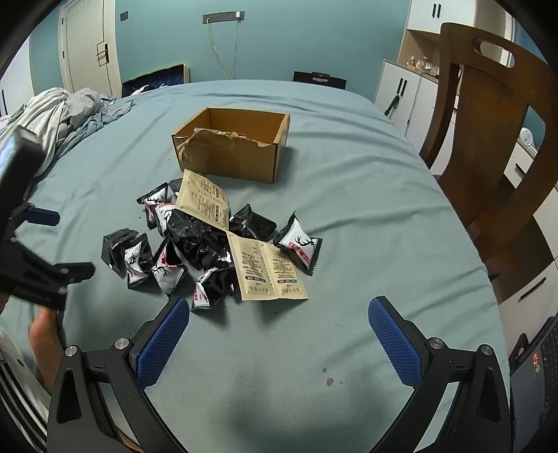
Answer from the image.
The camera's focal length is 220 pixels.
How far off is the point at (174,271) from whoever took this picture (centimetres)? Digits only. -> 21.2
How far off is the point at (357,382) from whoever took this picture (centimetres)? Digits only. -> 18.2
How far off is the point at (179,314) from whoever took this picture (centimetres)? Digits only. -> 9.2
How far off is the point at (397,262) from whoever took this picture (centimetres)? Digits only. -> 27.1
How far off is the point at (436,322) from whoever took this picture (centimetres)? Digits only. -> 21.9
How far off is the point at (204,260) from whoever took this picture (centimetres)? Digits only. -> 24.8
